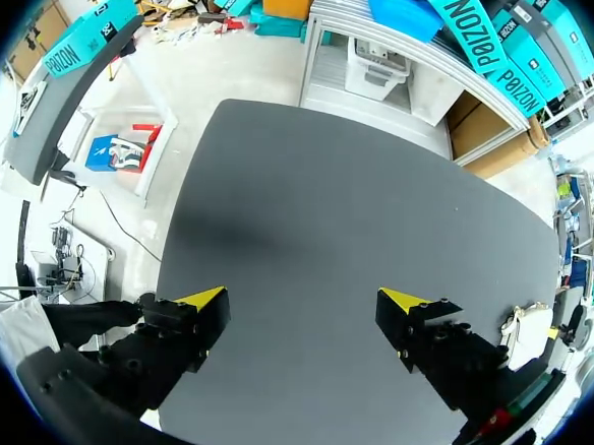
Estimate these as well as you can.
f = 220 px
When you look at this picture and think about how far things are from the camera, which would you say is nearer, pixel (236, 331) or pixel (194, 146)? Pixel (236, 331)
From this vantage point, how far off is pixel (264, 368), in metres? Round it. 0.23 m
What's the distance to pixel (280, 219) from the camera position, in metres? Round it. 0.26 m
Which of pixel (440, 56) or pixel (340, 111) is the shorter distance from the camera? Pixel (440, 56)
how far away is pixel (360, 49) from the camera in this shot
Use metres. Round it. 0.77 m
